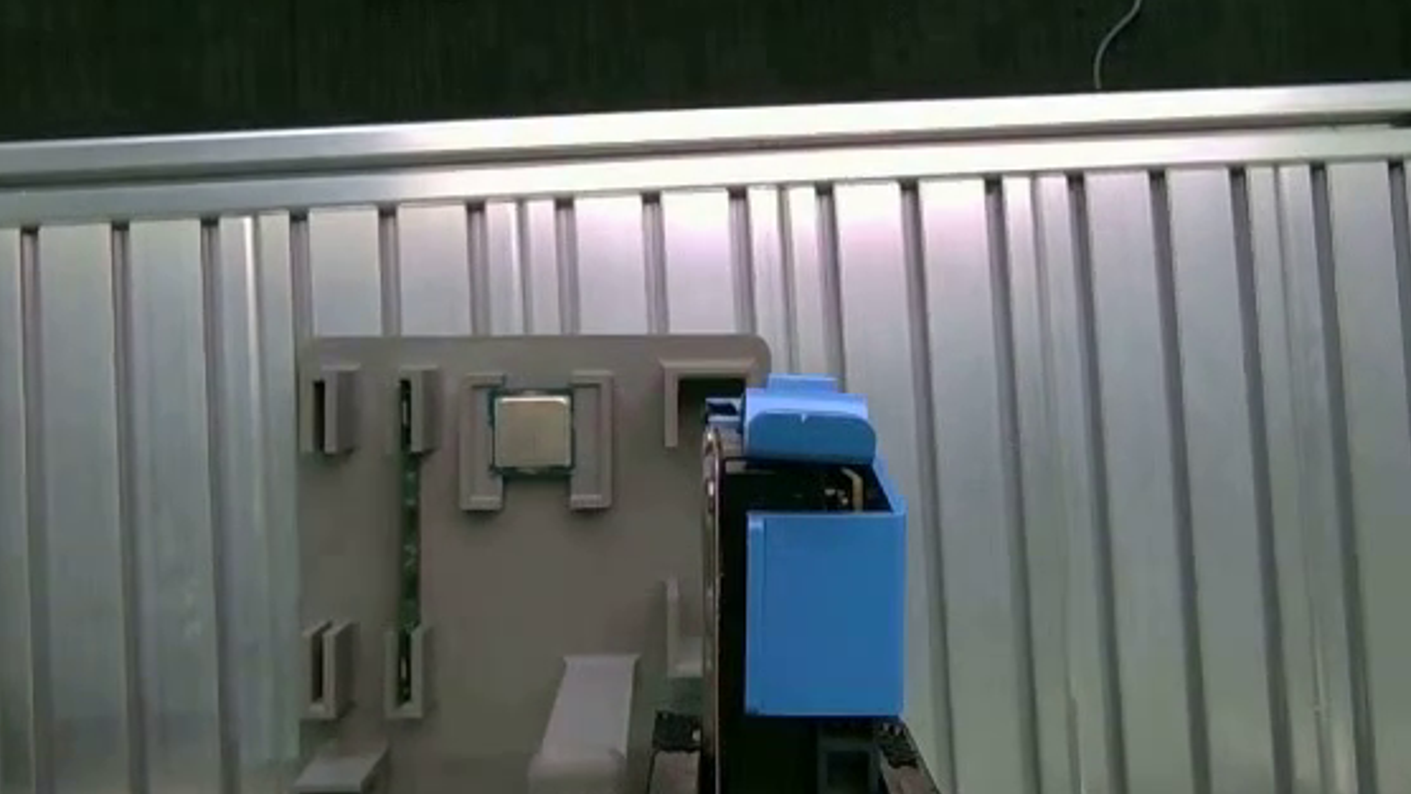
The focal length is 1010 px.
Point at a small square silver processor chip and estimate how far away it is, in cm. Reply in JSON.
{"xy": [531, 419], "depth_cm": 42.5}
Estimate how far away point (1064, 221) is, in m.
0.466
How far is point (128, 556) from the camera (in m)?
0.433
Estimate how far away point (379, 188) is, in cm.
44.5
